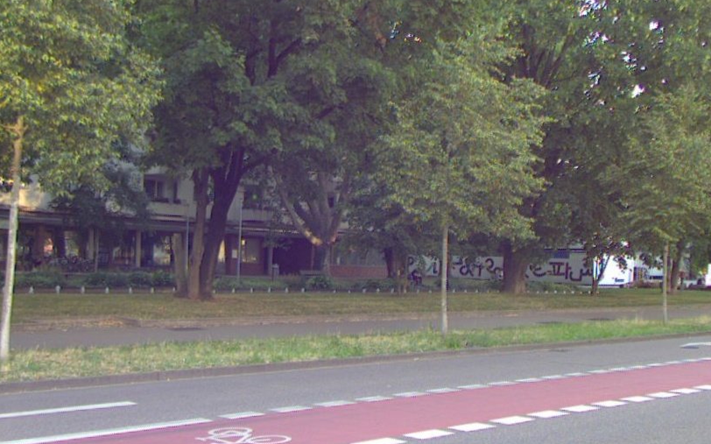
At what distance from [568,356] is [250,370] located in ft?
21.5

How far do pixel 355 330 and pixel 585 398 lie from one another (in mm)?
9051

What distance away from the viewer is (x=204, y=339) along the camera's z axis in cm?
1604

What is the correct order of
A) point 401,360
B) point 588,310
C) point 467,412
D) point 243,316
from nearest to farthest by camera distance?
1. point 467,412
2. point 401,360
3. point 243,316
4. point 588,310

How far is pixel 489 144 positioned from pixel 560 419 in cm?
1015

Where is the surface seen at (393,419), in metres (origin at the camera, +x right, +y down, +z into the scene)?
(0.38, 1.94, 8.88)

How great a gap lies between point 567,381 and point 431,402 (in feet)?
10.4

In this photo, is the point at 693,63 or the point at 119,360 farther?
the point at 693,63

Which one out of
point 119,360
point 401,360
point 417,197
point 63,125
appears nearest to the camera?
point 63,125

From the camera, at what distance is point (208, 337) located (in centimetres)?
1661

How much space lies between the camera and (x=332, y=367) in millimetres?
13800

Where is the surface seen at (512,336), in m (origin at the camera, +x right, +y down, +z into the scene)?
(3.29, 2.36, 18.90)

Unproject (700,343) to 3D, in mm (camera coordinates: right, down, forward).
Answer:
(7663, 2661, 20435)

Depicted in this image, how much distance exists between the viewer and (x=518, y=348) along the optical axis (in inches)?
726

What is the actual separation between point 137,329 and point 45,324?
1.85m

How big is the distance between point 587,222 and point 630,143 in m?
4.55

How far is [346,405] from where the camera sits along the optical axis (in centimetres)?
968

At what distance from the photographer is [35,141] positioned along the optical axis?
1132 cm

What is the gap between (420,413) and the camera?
30.4 ft

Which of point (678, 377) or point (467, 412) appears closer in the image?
point (467, 412)

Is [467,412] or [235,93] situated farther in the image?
[235,93]

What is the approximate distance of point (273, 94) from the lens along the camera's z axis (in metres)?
17.3

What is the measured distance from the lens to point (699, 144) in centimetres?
2711
